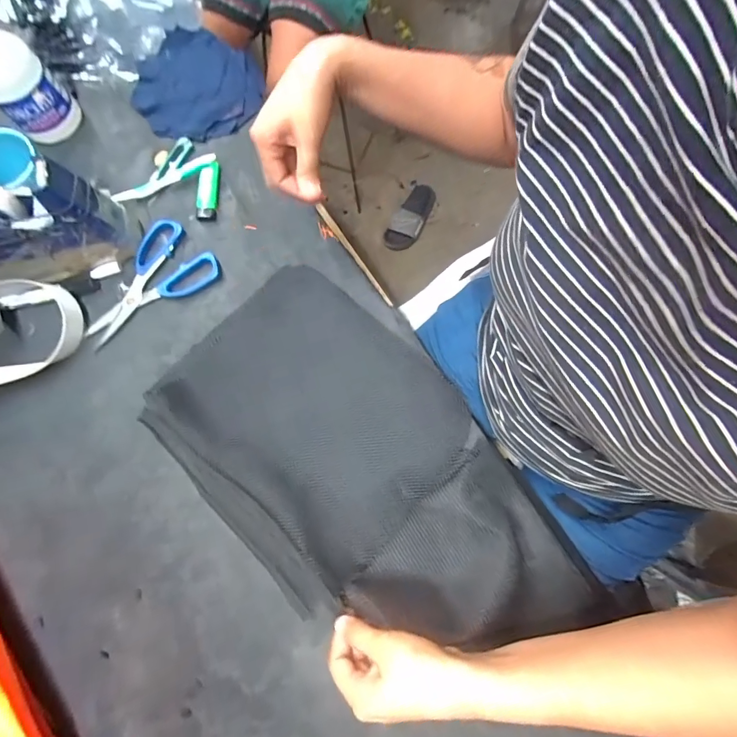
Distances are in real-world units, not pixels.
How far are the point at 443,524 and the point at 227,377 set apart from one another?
272 millimetres

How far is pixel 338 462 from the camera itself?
402mm

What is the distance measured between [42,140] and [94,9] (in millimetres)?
194

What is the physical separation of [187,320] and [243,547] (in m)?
0.260

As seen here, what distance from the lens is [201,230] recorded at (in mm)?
486

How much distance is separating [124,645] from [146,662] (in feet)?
0.091

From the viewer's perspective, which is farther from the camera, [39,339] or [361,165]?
[361,165]

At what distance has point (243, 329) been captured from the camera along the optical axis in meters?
0.450

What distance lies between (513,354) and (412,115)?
0.781ft

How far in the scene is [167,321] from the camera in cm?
45.6

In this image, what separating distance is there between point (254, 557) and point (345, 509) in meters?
0.105

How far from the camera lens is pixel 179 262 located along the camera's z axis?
0.475 m

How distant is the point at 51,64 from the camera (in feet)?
1.745

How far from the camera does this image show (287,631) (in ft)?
1.218

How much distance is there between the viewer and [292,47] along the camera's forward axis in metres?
0.810

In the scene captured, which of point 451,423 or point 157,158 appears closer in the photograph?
point 451,423

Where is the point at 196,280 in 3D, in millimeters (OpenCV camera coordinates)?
(-204, -104, 459)

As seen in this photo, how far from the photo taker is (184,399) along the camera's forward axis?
16.17 inches

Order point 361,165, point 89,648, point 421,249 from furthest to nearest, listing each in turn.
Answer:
1. point 421,249
2. point 361,165
3. point 89,648

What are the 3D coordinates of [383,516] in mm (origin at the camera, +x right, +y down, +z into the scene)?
(15, 148, 387)

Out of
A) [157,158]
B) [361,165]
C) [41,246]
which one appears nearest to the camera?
[41,246]

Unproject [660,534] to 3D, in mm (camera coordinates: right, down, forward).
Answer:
(331, 188, 440)

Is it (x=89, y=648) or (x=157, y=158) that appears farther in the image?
(x=157, y=158)
